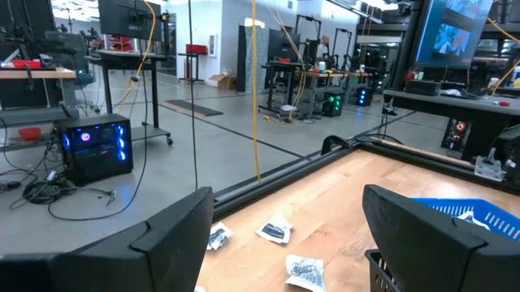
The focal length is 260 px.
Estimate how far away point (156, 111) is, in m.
2.546
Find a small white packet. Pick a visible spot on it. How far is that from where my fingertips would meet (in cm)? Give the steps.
Where the fingertips would meet: at (286, 194), depth ≈ 11.0 cm
Small white packet: at (304, 268), depth ≈ 31.0 cm
Forward = object depth - fingertip depth = 31.0 - 11.0 = 20.0 cm
Right of the fingertips ≈ 4.0 cm
Down from the fingertips ≈ 12.2 cm
Straight-line distance = √(forward² + right² + down²) = √(20.0² + 4.0² + 12.2²) = 23.8 cm
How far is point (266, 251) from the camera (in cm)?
34.3
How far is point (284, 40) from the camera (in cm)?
370.7
